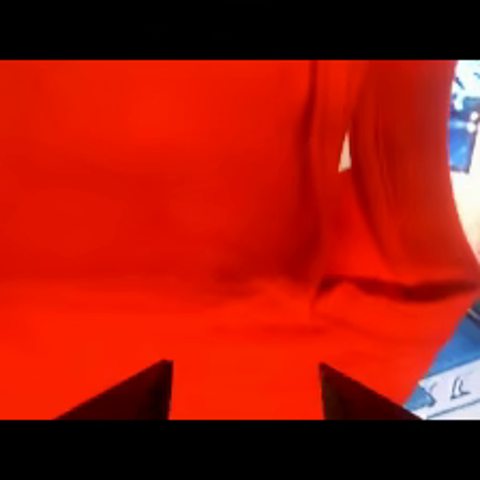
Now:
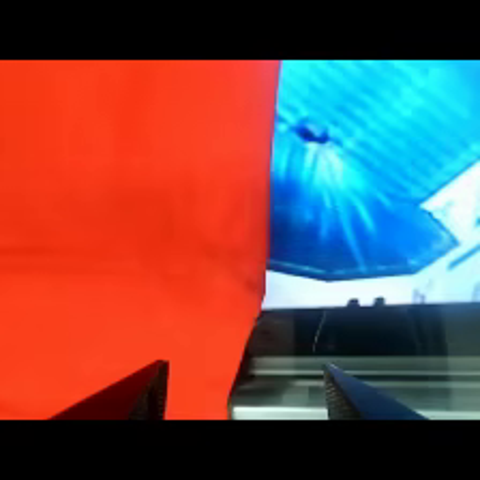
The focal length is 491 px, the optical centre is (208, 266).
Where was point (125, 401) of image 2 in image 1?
on the gripper
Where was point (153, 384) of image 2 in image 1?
on the gripper
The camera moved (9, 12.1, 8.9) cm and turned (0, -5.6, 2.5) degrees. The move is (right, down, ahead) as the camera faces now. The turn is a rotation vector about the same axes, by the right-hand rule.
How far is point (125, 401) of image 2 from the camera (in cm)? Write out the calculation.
Match in image 1: it moves with the camera, so can't triangulate
Estimated depth ≈ 12.5 cm
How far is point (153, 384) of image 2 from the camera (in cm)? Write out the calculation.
Match in image 1: it moves with the camera, so can't triangulate
Estimated depth ≈ 14.3 cm
